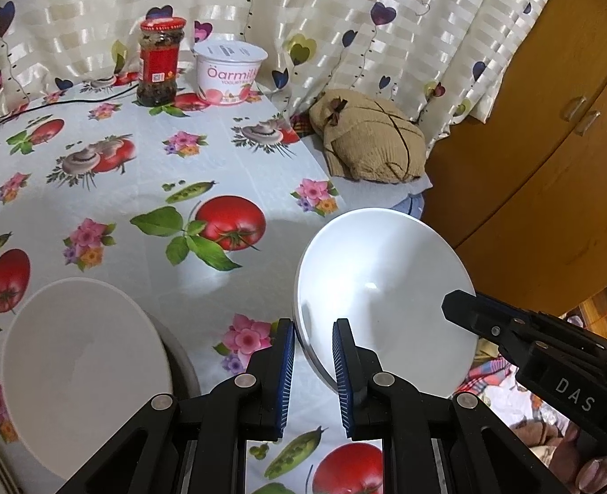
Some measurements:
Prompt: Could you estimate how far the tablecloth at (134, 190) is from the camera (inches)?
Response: 9.4 in

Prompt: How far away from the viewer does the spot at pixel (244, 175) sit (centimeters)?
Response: 29.5 cm

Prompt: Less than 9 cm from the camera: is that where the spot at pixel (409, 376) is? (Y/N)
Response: N

